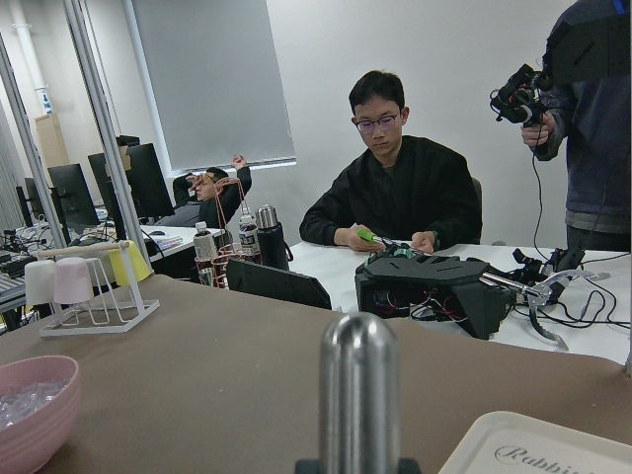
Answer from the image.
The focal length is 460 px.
Is it point (206, 272) or point (366, 441) that's farther from the camera? Reply in plain English.
I'd go with point (206, 272).

Depth comparison between point (575, 438) and point (39, 178): which is farther? Reply in plain English.
Point (39, 178) is deeper.

what depth is point (545, 402) at
Round it. Reply in plain English.
Roughly 52 centimetres.

Please report the distance between the lens and point (413, 436). Round it. Reply in plain English.
50 centimetres.

